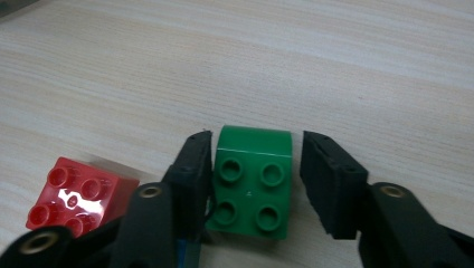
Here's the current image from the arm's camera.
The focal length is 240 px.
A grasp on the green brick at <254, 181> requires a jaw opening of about 2.8 cm.
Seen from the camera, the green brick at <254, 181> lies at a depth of 8.6 cm.
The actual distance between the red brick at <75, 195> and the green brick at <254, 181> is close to 7.7 cm.
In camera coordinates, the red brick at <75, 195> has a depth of 10.3 cm.
